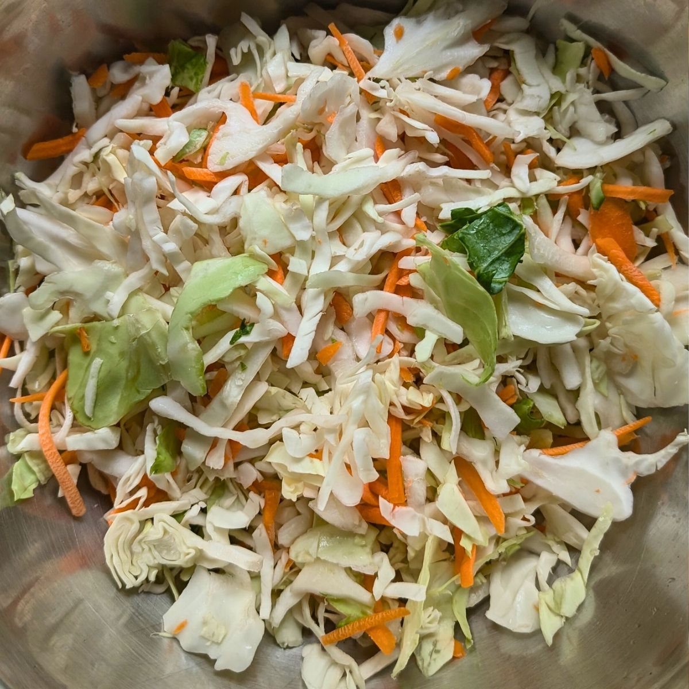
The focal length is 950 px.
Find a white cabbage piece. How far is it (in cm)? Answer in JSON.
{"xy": [217, 617], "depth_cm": 29.9}
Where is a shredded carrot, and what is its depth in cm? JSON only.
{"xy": [54, 452], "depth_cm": 29.4}
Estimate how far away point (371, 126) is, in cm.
30.2
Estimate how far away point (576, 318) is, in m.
0.289
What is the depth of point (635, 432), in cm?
30.7
